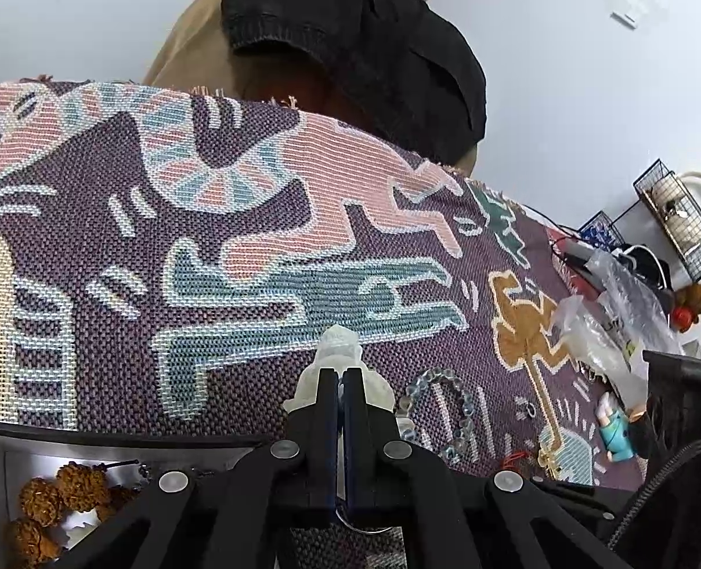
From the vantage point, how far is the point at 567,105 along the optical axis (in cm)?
79.6

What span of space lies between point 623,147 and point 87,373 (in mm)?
1070

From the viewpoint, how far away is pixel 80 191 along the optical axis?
156mm

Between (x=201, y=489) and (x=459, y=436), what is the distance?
180 millimetres

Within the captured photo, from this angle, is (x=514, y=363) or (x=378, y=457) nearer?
(x=378, y=457)

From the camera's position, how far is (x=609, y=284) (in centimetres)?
36.7

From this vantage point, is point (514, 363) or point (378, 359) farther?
point (514, 363)

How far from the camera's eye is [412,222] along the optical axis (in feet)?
1.028

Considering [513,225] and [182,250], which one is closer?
[182,250]

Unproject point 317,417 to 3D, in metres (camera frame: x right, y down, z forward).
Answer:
(-0.009, 0.037, 0.095)

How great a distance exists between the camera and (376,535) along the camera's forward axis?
0.473 feet

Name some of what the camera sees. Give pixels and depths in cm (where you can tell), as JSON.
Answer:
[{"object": "white shell-disc earring", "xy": [338, 353]}, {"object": "small figurine", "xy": [619, 428], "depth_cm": 29.5}, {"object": "wire basket", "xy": [683, 214]}]

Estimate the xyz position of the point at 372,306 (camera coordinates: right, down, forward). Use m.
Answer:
(0.014, 0.014, 0.227)

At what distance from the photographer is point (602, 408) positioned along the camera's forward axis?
1.048 ft

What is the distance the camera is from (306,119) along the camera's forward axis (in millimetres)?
261

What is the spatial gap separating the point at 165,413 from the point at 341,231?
0.557 ft

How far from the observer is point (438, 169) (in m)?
0.362

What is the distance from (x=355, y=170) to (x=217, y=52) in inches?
9.06
